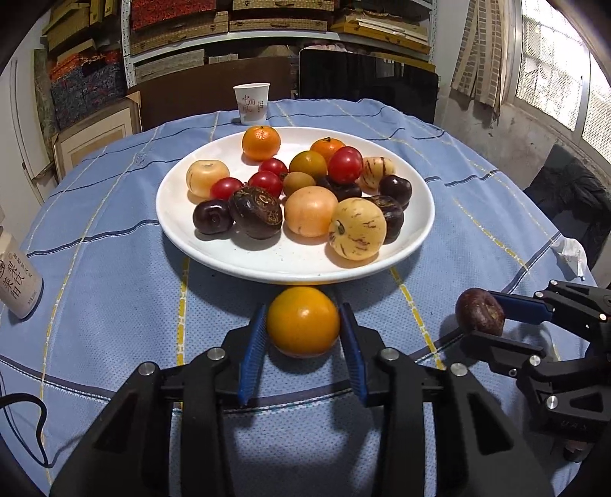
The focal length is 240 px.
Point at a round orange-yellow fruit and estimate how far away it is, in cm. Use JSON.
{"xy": [303, 321], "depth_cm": 10.2}
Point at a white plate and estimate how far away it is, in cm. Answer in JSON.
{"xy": [290, 263], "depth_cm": 16.3}
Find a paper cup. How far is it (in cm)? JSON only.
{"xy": [251, 103], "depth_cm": 38.0}
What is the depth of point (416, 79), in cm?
108.4
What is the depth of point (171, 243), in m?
0.183
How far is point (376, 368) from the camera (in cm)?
7.2
